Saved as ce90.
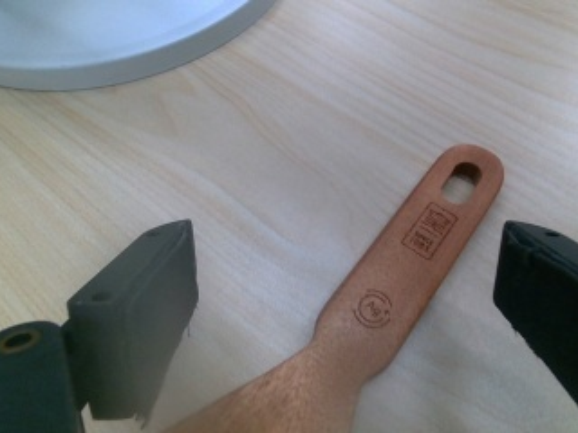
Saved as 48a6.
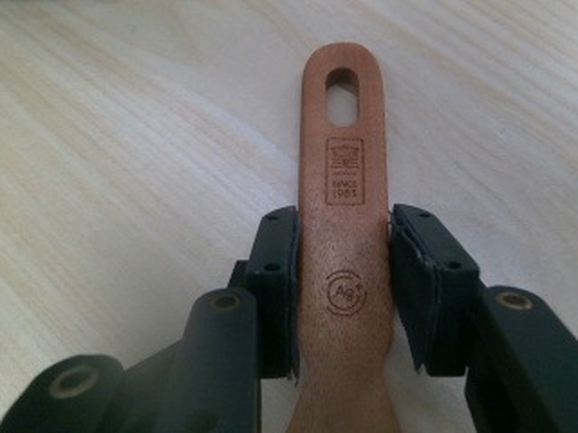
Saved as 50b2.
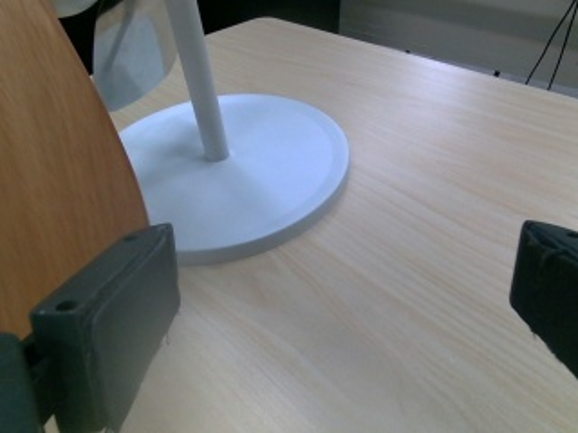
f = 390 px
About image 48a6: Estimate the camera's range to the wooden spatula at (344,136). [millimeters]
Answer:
97 mm
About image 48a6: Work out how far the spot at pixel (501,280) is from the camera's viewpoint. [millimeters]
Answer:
107 mm
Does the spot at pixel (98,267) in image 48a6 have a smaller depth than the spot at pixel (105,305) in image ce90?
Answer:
no
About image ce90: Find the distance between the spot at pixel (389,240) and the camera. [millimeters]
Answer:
129 mm
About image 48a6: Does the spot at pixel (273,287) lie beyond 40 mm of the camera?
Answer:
yes
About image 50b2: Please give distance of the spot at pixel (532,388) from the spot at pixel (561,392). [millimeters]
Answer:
13 mm
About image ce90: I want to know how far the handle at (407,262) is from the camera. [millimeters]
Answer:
125 mm
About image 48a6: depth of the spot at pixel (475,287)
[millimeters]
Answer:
66 mm
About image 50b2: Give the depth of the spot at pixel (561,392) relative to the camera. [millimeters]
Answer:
172 mm
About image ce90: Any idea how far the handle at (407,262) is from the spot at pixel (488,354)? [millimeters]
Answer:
37 mm
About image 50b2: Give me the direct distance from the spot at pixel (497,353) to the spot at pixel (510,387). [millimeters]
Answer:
17 mm
